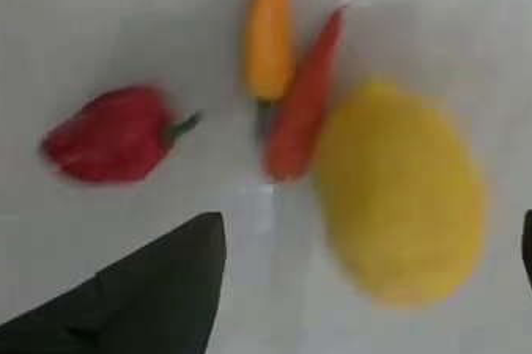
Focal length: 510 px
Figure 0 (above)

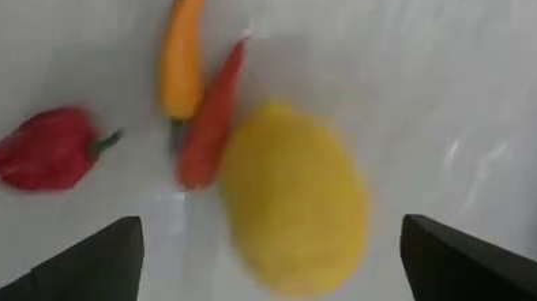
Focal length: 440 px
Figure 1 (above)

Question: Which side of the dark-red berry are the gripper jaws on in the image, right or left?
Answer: right

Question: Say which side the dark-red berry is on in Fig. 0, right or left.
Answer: left

